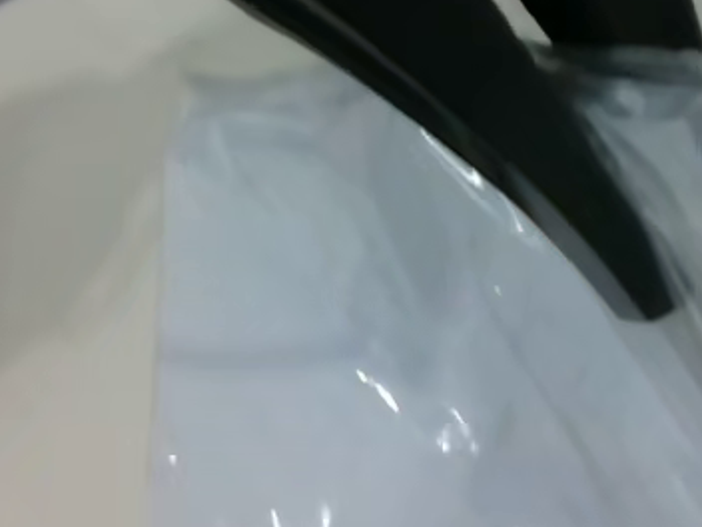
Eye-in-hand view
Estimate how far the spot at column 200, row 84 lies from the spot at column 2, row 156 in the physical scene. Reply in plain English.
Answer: That's roughly 8.7 centimetres.
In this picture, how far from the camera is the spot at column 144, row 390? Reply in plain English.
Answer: 34.8 centimetres, roughly.
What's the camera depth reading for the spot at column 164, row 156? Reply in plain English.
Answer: The depth is 37.9 centimetres.
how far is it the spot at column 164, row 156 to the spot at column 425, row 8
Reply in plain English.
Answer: 25.2 centimetres
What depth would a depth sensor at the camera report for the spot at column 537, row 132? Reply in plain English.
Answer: 14.5 centimetres, roughly.
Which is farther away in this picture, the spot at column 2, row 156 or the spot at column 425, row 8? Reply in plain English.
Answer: Farther: the spot at column 2, row 156
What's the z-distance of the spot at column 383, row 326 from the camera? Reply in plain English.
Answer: I'd say 30.4 centimetres.
